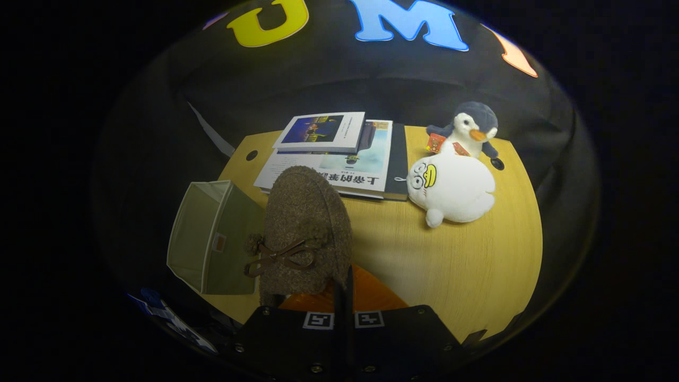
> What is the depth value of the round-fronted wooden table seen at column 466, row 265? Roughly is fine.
Estimated at 0.29m.
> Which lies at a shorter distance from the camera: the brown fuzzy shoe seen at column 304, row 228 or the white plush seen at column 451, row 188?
The brown fuzzy shoe is closer.
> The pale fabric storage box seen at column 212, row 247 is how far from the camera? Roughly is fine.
Maybe 0.25m.
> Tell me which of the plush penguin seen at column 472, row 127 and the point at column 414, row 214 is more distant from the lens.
It would be the point at column 414, row 214.
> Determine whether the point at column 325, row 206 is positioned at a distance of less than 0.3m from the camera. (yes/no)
Yes.
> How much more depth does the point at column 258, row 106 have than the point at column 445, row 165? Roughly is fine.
Estimated 0.28m.
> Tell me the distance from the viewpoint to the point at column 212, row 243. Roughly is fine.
0.25m.
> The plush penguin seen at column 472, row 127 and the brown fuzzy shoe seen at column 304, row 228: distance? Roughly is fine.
The distance is about 0.35m.
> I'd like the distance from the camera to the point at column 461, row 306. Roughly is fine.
It's roughly 0.24m from the lens.
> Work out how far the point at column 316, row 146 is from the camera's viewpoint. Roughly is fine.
I'd say 0.40m.
